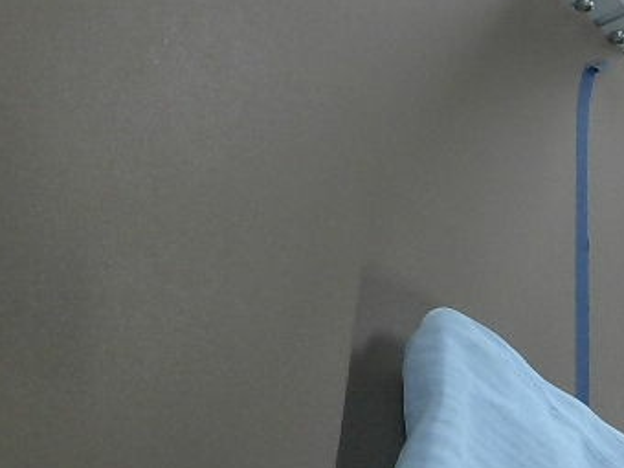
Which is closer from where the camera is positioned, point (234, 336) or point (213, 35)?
point (234, 336)

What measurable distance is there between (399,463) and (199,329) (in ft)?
0.249

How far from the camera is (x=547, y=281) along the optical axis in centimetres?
37.4

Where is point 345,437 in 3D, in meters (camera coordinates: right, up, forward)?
(0.011, -0.064, 0.274)

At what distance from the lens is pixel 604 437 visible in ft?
1.105

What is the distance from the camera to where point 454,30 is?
378 millimetres

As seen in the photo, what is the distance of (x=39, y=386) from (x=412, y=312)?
5.64 inches

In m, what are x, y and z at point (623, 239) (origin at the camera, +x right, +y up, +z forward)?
(0.153, -0.002, 0.428)

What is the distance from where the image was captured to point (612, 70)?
47.0cm

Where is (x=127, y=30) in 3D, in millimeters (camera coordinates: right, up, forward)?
(-56, 62, 256)

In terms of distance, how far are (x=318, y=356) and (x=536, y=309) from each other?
128 millimetres

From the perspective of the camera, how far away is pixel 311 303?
0.278 m

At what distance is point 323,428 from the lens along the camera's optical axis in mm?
268

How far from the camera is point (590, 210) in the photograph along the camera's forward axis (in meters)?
0.415

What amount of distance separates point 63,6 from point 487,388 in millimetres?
180

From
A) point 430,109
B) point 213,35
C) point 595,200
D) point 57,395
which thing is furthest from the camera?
point 595,200

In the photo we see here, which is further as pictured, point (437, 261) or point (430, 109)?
point (430, 109)

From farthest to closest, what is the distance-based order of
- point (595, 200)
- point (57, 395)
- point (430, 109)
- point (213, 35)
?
point (595, 200)
point (430, 109)
point (213, 35)
point (57, 395)

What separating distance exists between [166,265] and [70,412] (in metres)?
0.050

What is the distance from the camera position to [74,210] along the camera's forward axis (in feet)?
0.750

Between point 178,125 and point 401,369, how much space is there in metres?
0.114

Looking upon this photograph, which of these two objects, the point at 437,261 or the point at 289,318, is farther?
the point at 437,261

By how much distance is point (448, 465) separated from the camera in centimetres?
26.3
